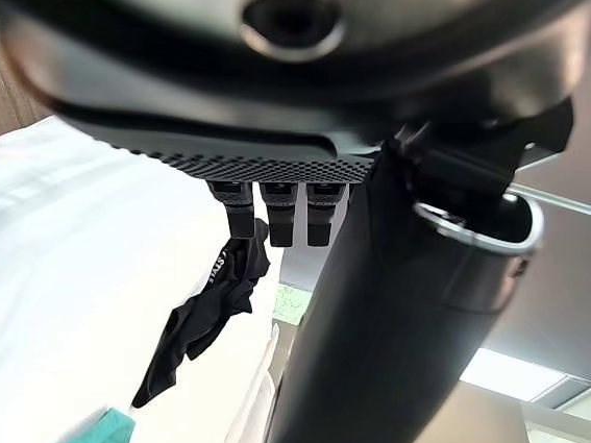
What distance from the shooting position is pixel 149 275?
1.279ft

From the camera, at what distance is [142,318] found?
1.260 ft

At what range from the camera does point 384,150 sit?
6.4 centimetres

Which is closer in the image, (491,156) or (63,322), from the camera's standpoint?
(491,156)

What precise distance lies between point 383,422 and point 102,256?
366 millimetres

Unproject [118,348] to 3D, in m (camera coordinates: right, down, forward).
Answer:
(-0.197, 0.142, 0.350)

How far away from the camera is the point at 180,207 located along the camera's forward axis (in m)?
0.46

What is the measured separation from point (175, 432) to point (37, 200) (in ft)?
1.71

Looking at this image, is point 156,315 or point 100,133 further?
point 156,315

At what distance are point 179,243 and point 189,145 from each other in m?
0.41

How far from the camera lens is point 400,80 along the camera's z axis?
0.05 m

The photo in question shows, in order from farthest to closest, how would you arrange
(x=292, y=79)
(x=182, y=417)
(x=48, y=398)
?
(x=182, y=417)
(x=48, y=398)
(x=292, y=79)

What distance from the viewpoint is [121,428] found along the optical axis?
0.35 meters

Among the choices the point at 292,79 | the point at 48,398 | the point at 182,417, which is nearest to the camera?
the point at 292,79

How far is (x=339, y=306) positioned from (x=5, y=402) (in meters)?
0.32

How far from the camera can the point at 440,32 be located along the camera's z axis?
4.4 centimetres

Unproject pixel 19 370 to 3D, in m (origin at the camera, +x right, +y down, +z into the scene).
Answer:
(-0.227, 0.123, 0.258)

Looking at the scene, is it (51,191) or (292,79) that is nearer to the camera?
(292,79)

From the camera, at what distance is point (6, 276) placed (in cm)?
29.3

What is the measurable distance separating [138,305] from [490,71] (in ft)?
1.34

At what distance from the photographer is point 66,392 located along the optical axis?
0.29 meters

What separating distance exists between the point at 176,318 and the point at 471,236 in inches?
18.97

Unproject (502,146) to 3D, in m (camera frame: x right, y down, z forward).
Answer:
(0.038, -0.014, 0.058)
